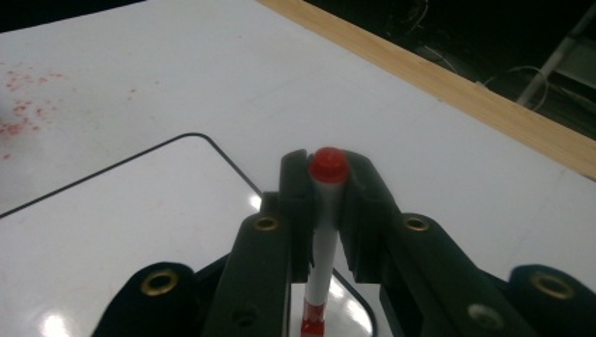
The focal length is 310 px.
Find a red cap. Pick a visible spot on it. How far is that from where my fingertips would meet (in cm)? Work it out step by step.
Where the fingertips would meet: pixel (321, 186), depth ≈ 11.2 cm
Red cap: pixel (329, 166), depth ≈ 8.8 cm
Forward = object depth - fingertip depth = 8.8 - 11.2 = -2.4 cm
Right of the fingertips ≈ 0.0 cm
Down from the fingertips ≈ -0.7 cm
Total distance = √(forward² + right² + down²) = √((-2.4)² + 0.0² + (-0.7)²) = 2.5 cm
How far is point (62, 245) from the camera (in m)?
0.184
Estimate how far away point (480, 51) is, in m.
1.521
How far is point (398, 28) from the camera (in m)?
1.635
